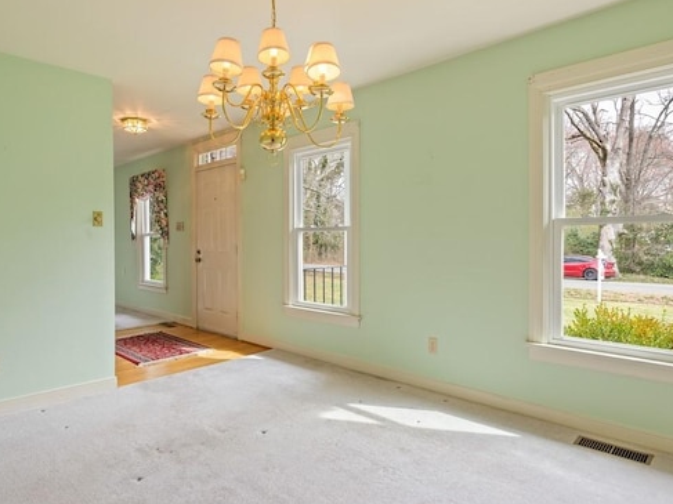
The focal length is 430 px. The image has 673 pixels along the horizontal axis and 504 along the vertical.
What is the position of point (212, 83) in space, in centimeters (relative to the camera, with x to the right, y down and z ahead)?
(-57, -76, 191)

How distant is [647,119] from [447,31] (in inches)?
49.5

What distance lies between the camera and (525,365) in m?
2.95

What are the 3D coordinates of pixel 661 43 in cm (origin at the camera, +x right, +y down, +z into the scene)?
(171, -111, 243)

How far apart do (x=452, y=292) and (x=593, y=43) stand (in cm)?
176

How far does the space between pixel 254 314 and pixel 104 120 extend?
2.48 meters

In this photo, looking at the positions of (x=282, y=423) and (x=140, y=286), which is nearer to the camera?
(x=282, y=423)

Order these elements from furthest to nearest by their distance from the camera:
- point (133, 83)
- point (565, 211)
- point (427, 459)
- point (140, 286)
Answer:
point (140, 286), point (133, 83), point (565, 211), point (427, 459)

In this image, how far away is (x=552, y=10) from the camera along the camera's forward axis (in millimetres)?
2575

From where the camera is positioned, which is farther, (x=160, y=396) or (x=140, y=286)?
(x=140, y=286)

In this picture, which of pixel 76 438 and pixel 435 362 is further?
pixel 435 362

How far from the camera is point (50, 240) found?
299cm

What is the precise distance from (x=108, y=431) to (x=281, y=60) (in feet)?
7.70

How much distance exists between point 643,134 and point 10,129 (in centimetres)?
400

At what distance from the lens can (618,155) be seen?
269 centimetres

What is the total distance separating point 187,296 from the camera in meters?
5.72

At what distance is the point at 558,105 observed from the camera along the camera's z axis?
2.85 meters

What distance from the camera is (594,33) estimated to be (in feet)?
8.68

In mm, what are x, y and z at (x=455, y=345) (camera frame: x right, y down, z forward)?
(860, 690, 3261)

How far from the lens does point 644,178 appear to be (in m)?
2.61

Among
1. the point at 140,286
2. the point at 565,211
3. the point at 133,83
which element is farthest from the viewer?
the point at 140,286

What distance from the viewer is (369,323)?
376cm

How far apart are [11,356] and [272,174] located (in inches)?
109
